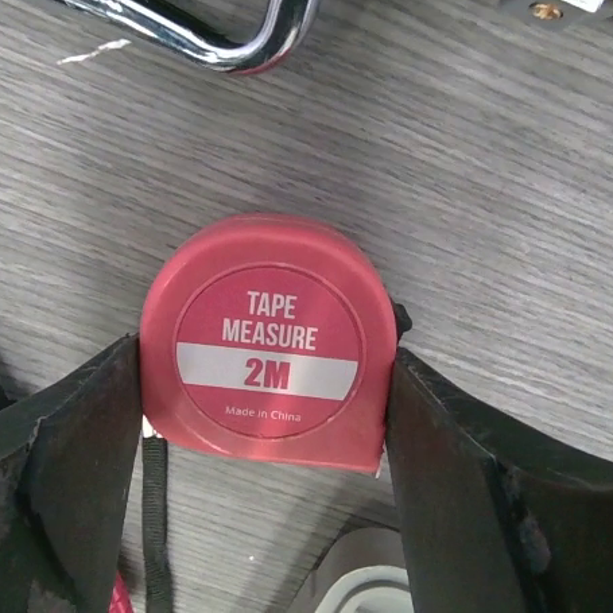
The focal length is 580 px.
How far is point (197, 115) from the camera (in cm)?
13.8
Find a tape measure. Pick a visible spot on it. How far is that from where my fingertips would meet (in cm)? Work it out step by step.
Where the fingertips would meet: pixel (263, 357), depth ≈ 14.9 cm
Tape measure: pixel (270, 337), depth ≈ 12.6 cm
Forward = object depth − fingertip depth = 12.6 − 14.9 = -2.3 cm
Right of the fingertips ≈ 0.2 cm
Down from the fingertips ≈ -0.7 cm
Straight-line distance = √(forward² + right² + down²) = √((-2.3)² + 0.2² + (-0.7)²) = 2.4 cm
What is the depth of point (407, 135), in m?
0.14
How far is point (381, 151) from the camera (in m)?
0.14
